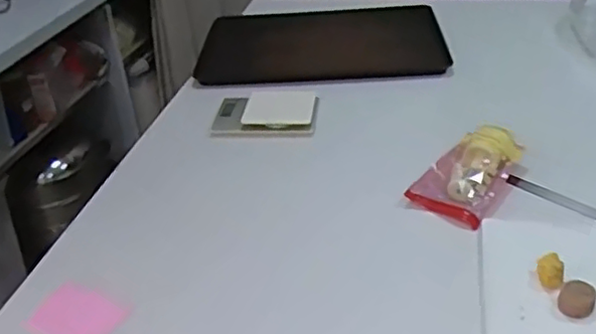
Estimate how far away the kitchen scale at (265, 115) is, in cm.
127.7
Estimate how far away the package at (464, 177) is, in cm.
105.4
